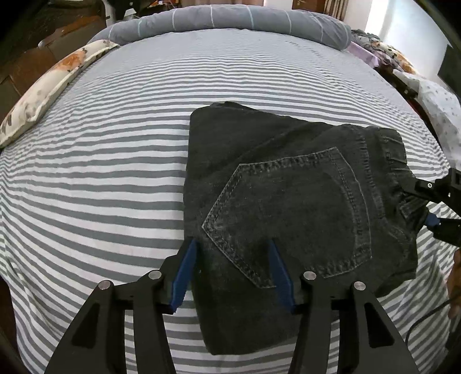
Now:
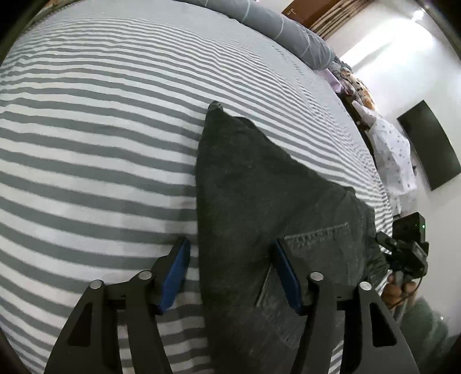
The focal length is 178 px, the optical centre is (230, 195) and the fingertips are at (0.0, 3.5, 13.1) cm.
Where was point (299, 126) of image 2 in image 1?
[310, 100]
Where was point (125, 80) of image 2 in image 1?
[154, 107]
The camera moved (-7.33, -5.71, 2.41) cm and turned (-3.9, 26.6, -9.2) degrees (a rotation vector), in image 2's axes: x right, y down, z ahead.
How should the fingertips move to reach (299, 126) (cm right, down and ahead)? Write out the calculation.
Same point in image 1: (310, 100)
Lens distortion: too large to triangulate
Depth ≈ 25.6 cm
Right of the camera ≈ 11.0 cm
Down from the camera ≈ -11.1 cm
From the fingertips = (right, down, depth) − fingertips = (11.0, -11.1, 25.6) − (0.0, 3.5, 13.1) = (11.0, -14.6, 12.5) cm
Is that point where the fingertips would close? no
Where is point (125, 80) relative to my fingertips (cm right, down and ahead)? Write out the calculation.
Same point in image 1: (154, 107)
Lens distortion: too large to triangulate
Depth ≈ 11.7 cm
Right of the camera ≈ -9.8 cm
Down from the camera ≈ -10.7 cm
From the fingertips = (right, down, depth) − fingertips = (-9.8, -10.7, 11.7) − (0.0, 3.5, 13.1) = (-9.8, -14.2, -1.4) cm
Is that point where the fingertips would close? no
